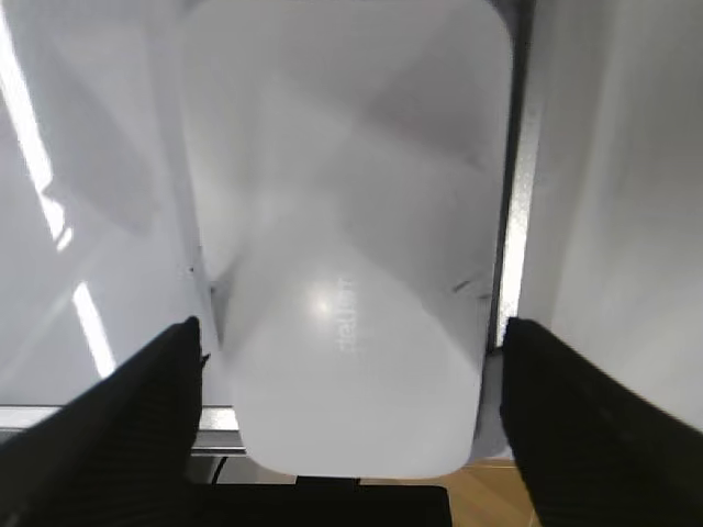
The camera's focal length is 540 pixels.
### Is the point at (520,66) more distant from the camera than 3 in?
Yes

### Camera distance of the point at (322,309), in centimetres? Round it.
Around 12 cm

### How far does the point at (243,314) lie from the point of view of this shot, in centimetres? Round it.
Around 12 cm

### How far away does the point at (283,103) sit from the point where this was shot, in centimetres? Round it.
Around 10 cm

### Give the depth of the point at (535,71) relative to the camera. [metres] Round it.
Around 0.13 m

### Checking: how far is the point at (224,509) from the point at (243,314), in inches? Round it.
Around 7 in

